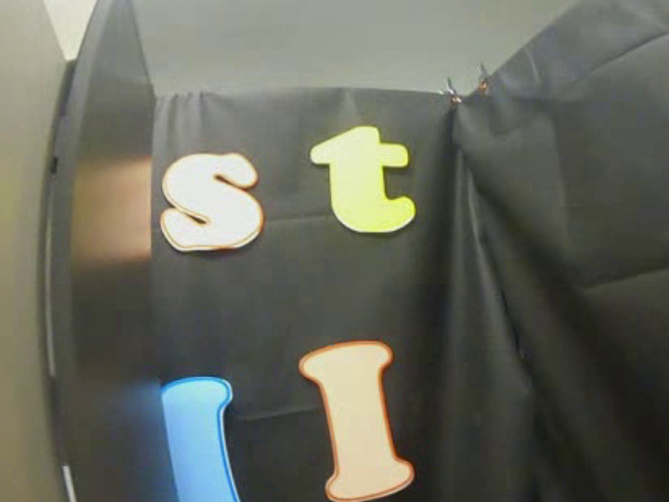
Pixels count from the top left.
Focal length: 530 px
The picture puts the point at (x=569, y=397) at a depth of 72.6 centimeters.
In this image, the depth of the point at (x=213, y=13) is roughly 111.2 centimeters.
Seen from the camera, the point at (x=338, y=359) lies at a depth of 82.2 centimeters.
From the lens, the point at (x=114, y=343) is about 40.3 centimeters away.
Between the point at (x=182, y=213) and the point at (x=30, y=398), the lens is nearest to the point at (x=30, y=398).
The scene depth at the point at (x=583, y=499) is 68.5 centimeters.
